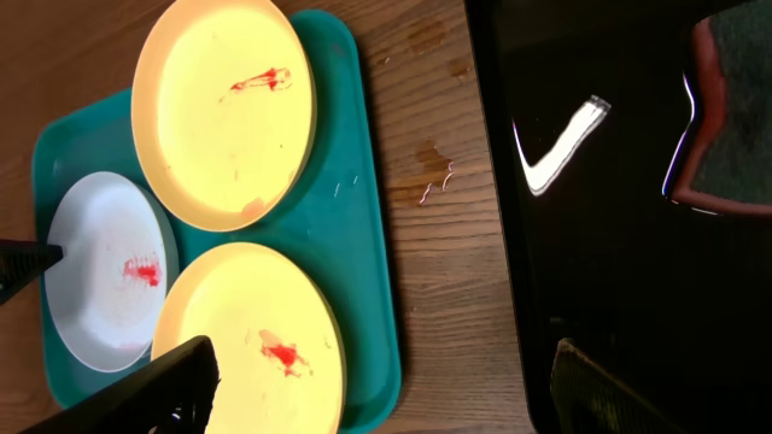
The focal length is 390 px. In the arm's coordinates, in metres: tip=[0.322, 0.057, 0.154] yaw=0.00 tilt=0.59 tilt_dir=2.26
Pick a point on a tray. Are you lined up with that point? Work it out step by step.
Tray: at (322, 227)
Where the gripper would land: (484, 275)
Gap right in the image ≈ -0.116 m
Gap up in the image ≈ 0.029 m
Image right, in the arm's axes = (cos(yaw), sin(yaw)) = (cos(0.00), sin(0.00)) = (1.000, 0.000)
Image up, in the arm's axes = (-sin(yaw), cos(yaw)) = (0.000, 1.000)
Move = gap right × image right + gap up × image up = -0.116 × (1.000, 0.000) + 0.029 × (0.000, 1.000) = (-0.116, 0.029) m
Target = tip + move = (0.322, 0.057) + (-0.116, 0.029) = (0.206, 0.086) m
Length of the move = √((-0.116)² + 0.029²) = 0.120 m
Lined up (within 0.02 m)? 0.120 ≥ 0.02, so no
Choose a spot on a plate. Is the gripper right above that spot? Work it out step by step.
Plate: at (223, 101)
Where the gripper would land: (484, 275)
Gap right in the image ≈ -0.204 m
Gap up in the image ≈ 0.130 m
Image right, in the arm's axes = (cos(yaw), sin(yaw)) = (cos(0.00), sin(0.00)) = (1.000, 0.000)
Image up, in the arm's axes = (-sin(yaw), cos(yaw)) = (0.000, 1.000)
Move = gap right × image right + gap up × image up = -0.204 × (1.000, 0.000) + 0.130 × (0.000, 1.000) = (-0.204, 0.130) m
Target = tip + move = (0.322, 0.057) + (-0.204, 0.130) = (0.118, 0.187) m
Length of the move = √((-0.204)² + 0.130²) = 0.242 m
Lined up (within 0.02 m)? 0.242 ≥ 0.02, so no
